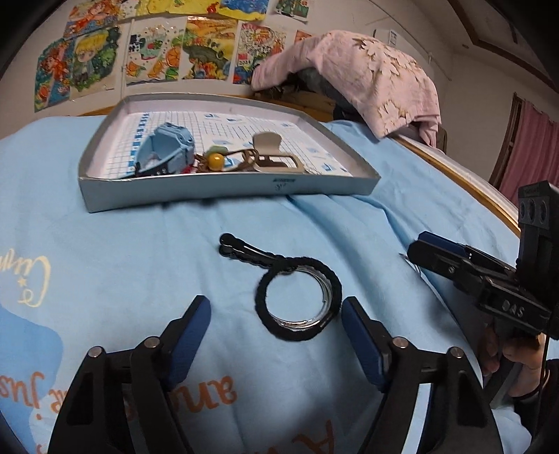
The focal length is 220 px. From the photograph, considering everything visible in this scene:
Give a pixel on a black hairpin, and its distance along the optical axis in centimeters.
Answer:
(245, 250), 14.7 centimeters

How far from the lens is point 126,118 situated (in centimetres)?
23.0

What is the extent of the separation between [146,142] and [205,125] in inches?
5.11

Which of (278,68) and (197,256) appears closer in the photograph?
(197,256)

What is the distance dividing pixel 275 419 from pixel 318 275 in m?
0.10

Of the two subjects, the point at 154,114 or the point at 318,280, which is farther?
the point at 154,114

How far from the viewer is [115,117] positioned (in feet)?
0.64

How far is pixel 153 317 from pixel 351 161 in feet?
1.09

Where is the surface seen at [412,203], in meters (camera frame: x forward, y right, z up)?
(0.242, 0.181, 0.053)

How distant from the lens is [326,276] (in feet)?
0.46

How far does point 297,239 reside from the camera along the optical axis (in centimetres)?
17.2

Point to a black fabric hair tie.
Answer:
[267,316]

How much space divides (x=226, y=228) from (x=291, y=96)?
88.1 centimetres

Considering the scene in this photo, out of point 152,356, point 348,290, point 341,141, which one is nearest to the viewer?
point 152,356

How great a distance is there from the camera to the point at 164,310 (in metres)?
0.10

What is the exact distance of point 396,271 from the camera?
0.487ft

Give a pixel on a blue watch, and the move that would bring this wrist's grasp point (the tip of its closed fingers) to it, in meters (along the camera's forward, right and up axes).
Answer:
(168, 150), offset (0.041, -0.102, 0.122)

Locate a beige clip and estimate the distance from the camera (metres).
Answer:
(276, 154), 0.207 metres

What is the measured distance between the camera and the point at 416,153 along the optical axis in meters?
0.41

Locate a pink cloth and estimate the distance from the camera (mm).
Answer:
(367, 77), 390 mm

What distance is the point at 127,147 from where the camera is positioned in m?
0.19

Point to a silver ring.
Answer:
[316,320]

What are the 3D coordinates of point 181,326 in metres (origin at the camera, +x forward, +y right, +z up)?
(0.082, -0.041, -0.036)
